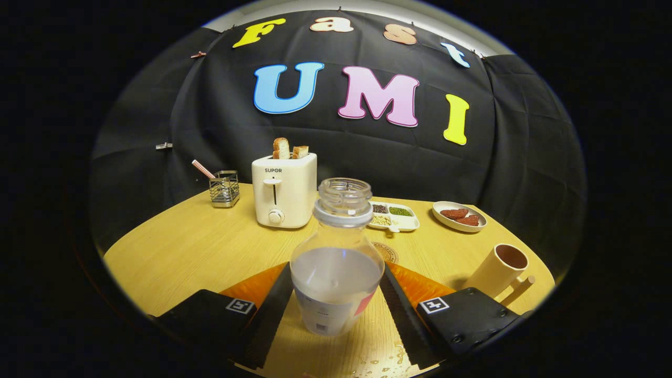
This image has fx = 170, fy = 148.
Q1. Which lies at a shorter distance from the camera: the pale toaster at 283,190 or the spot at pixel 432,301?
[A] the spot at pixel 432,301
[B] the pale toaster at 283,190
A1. [A] the spot at pixel 432,301

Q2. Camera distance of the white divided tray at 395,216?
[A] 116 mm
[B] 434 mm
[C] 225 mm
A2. [B] 434 mm

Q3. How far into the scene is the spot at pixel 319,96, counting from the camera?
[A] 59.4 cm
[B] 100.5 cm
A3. [A] 59.4 cm

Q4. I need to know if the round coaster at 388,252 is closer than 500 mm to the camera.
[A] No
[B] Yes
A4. [B] Yes

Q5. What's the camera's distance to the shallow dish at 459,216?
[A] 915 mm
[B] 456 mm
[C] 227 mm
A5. [B] 456 mm

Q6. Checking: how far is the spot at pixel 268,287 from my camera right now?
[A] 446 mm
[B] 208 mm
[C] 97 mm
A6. [C] 97 mm

